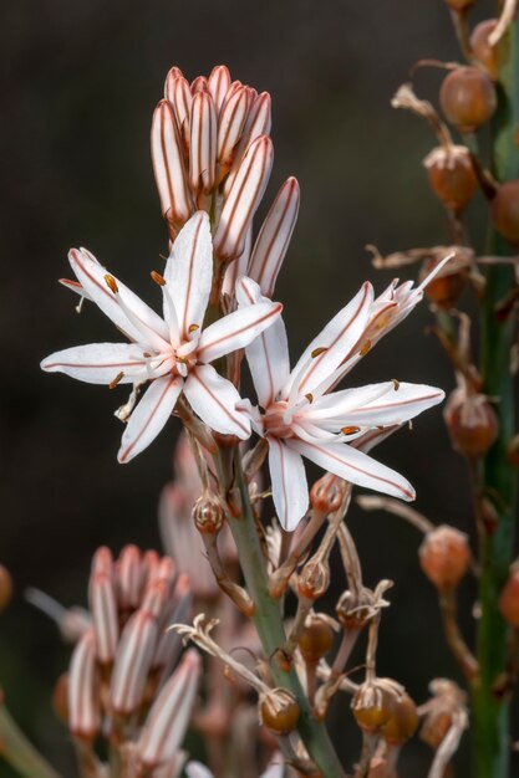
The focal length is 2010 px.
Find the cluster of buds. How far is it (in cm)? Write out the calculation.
Pixel: (132, 663)
Opposite edges: (127, 772), (135, 546)
Size in pixels = sqrt((135 - 127)^2 + (772 - 546)^2) = 226 px
Actual size ≈ 3.5 cm
Distance = focal length * actual size / size in pixels = 2010 * 3.5 / 226 = 31.1 cm
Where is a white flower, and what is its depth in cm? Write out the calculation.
Pixel: (321, 408)
Opposite edges: (249, 279), (341, 477)
Size in pixels = sqrt((341 - 249)^2 + (477 - 279)^2) = 218 px
Actual size ≈ 2.7 cm
Distance = focal length * actual size / size in pixels = 2010 * 2.7 / 218 = 24.9 cm
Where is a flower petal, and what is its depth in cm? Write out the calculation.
Pixel: (355, 467)
Opposite edges: (288, 440), (413, 492)
Size in pixels = sqrt((413 - 288)^2 + (492 - 440)^2) = 135 px
Actual size ≈ 1.6 cm
Distance = focal length * actual size / size in pixels = 2010 * 1.6 / 135 = 23.8 cm
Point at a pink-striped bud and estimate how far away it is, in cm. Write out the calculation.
Pixel: (169, 165)
Opposite edges: (161, 101), (178, 223)
Size in pixels = sqrt((178 - 161)^2 + (223 - 101)^2) = 123 px
Actual size ≈ 1.5 cm
Distance = focal length * actual size / size in pixels = 2010 * 1.5 / 123 = 24.5 cm
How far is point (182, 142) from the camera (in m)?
0.249
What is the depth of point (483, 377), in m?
0.300
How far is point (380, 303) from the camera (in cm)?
24.6
